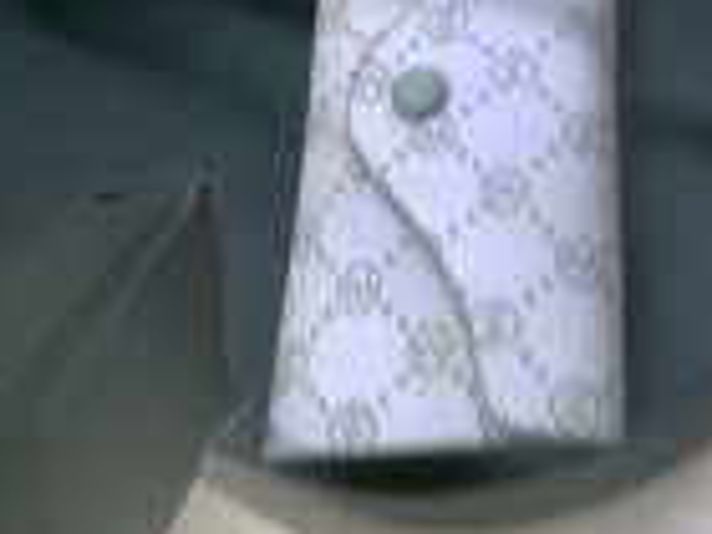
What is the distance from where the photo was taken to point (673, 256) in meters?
0.196

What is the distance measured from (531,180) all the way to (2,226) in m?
0.136

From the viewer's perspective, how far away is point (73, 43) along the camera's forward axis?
282 millimetres

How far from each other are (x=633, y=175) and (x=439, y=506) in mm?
73

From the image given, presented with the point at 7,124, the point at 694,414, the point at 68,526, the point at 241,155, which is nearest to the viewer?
the point at 68,526

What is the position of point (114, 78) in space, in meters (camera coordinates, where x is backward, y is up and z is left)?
(-0.272, 0.045, 0.056)

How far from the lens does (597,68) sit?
7.65 inches

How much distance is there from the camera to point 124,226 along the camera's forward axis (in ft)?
0.292

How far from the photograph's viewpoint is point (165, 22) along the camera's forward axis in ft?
0.893

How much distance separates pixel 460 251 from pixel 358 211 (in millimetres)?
25

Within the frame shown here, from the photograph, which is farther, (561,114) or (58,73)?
(58,73)

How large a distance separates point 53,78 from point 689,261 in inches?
6.44

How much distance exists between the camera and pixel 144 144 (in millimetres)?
259

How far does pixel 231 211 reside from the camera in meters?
0.242

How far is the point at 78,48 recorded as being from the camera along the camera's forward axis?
0.281m

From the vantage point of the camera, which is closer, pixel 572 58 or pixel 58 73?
pixel 572 58

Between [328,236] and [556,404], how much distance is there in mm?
55

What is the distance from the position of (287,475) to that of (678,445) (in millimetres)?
64

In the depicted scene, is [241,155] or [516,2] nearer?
[516,2]

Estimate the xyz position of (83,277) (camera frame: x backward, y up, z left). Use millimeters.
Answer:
(-82, 0, 19)

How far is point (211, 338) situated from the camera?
0.098 m

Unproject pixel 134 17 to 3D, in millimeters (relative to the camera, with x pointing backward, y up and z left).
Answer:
(-277, 61, 53)

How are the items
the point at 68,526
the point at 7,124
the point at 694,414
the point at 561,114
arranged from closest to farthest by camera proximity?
the point at 68,526 → the point at 694,414 → the point at 561,114 → the point at 7,124
